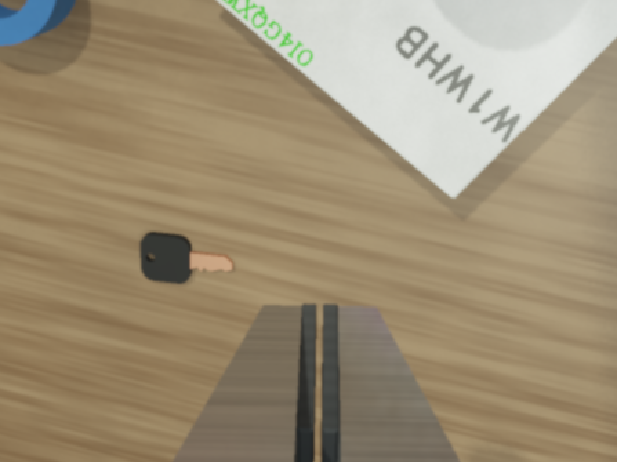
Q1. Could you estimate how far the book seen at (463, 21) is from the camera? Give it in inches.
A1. 11 inches from the camera.

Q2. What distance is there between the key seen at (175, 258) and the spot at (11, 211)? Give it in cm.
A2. The distance is about 8 centimeters.

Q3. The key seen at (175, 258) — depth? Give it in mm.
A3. That's 345 millimeters.

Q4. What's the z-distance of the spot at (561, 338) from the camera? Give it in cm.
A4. 33 centimeters or so.

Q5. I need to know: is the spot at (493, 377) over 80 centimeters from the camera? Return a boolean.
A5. false

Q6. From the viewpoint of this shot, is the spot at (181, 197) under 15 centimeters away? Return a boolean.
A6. false

